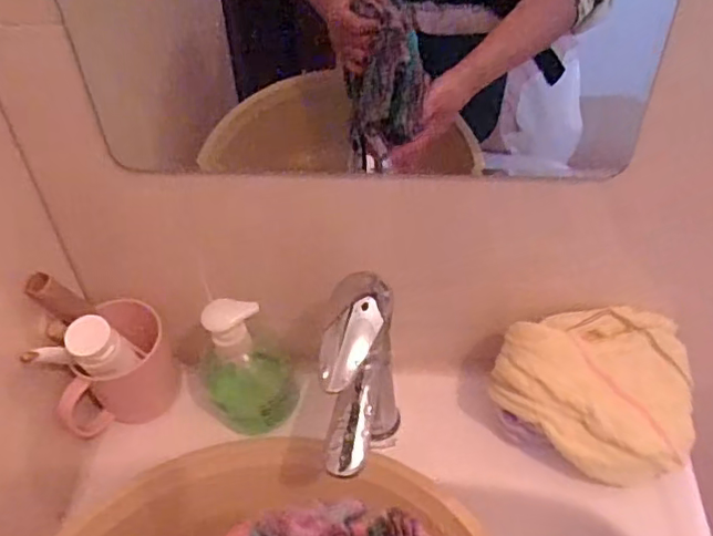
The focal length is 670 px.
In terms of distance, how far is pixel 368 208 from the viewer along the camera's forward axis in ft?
2.101

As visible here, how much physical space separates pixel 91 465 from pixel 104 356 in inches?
6.66

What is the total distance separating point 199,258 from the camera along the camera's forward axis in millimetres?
637

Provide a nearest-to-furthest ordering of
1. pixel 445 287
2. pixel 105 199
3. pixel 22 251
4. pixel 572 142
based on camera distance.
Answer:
pixel 22 251 < pixel 105 199 < pixel 445 287 < pixel 572 142

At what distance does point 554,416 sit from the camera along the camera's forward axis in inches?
21.99

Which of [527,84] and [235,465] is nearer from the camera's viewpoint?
[235,465]

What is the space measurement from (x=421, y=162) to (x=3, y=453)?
52.0 cm

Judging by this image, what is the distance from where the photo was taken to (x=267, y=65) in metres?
1.123

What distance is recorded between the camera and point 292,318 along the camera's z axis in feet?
2.122

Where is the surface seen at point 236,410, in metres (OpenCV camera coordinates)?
(-0.116, 0.137, 0.641)

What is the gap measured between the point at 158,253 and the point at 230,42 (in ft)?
1.927

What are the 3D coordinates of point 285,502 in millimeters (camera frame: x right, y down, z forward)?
(-67, 220, 626)

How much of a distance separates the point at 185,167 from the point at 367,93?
0.324m

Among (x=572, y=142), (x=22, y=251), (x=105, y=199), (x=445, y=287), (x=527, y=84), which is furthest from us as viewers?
(x=572, y=142)

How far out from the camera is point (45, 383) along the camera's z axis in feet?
1.887

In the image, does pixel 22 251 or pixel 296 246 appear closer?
pixel 22 251

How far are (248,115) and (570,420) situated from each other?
0.596 m

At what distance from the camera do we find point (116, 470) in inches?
26.29

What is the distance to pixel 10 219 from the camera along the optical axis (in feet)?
1.737

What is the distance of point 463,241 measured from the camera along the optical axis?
68.5cm

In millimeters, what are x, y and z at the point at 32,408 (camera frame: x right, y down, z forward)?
(-274, 119, 564)

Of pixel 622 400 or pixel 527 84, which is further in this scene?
pixel 527 84

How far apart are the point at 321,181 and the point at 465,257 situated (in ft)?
0.565
